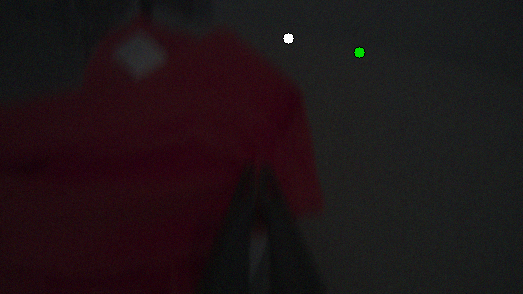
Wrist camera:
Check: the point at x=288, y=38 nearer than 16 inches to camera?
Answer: Yes
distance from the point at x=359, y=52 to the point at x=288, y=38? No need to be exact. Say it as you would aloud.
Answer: Three inches
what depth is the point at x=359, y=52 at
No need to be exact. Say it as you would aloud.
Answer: Nine inches
